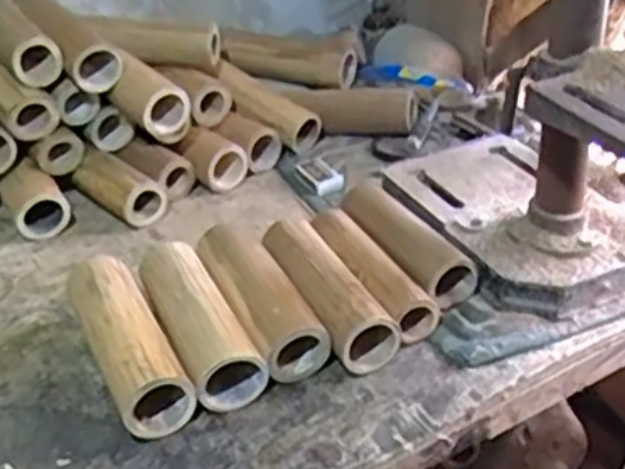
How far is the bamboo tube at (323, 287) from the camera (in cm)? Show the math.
Opposite edges: (286, 219), (382, 366)
True size ~ 15.7 cm
Size in pixels = sqrt((382 - 286)**2 + (366 - 219)**2) = 176 px
Focal length ~ 860 px
Depth = focal length * true size / size in pixels = 860 * 15.7 / 176 = 76.7 cm
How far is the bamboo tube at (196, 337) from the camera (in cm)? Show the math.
Opposite edges: (163, 242), (244, 407)
True size ~ 15.7 cm
Size in pixels = sqrt((244 - 163)**2 + (407 - 242)**2) = 184 px
Depth = focal length * true size / size in pixels = 860 * 15.7 / 184 = 73.4 cm
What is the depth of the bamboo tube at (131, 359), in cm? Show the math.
Opposite edges: (84, 259), (172, 434)
True size ~ 16.1 cm
Size in pixels = sqrt((172 - 84)**2 + (434 - 259)**2) = 196 px
Depth = focal length * true size / size in pixels = 860 * 16.1 / 196 = 70.6 cm
